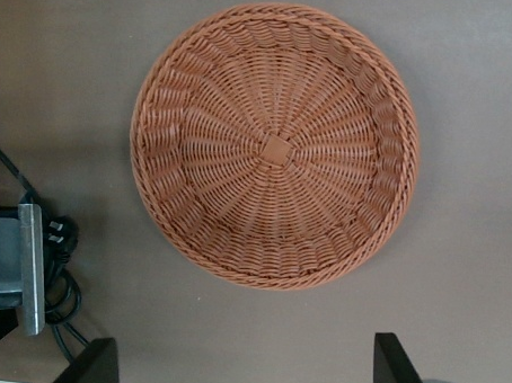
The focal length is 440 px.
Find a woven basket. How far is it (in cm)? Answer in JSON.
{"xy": [274, 135], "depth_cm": 47.3}
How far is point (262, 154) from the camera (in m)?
0.481
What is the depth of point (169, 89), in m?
0.445
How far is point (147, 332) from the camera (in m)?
0.565
